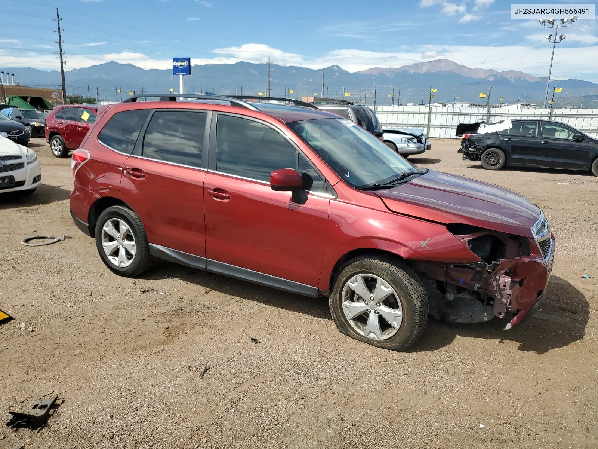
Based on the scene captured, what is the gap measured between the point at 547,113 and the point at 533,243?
1202 inches

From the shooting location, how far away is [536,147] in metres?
14.2

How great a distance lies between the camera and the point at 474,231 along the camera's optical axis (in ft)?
11.1

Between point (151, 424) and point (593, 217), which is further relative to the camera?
point (593, 217)

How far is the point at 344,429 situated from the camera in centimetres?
272

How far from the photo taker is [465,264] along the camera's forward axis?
336 centimetres

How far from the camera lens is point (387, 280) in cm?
339

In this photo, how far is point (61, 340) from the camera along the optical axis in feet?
12.1

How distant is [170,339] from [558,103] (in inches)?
1381

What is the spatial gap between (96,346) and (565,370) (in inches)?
141

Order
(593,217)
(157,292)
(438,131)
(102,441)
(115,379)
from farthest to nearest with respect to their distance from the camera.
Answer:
(438,131), (593,217), (157,292), (115,379), (102,441)

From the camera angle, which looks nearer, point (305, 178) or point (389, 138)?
point (305, 178)

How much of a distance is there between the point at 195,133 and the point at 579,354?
378 centimetres

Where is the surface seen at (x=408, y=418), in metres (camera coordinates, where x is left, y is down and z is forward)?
(-0.68, 1.21, 2.82)

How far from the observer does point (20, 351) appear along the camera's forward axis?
3.51 m

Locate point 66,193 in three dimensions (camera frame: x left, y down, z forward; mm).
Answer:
(4915, -652, 9617)

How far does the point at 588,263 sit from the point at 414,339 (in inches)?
141

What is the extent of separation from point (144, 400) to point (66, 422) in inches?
17.9

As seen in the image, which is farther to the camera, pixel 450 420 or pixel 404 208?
pixel 404 208

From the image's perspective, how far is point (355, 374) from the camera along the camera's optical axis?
10.7ft

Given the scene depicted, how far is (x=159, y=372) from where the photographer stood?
3.27 metres

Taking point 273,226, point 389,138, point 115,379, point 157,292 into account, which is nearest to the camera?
point 115,379

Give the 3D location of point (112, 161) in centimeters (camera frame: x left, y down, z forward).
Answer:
(198, -66, 482)
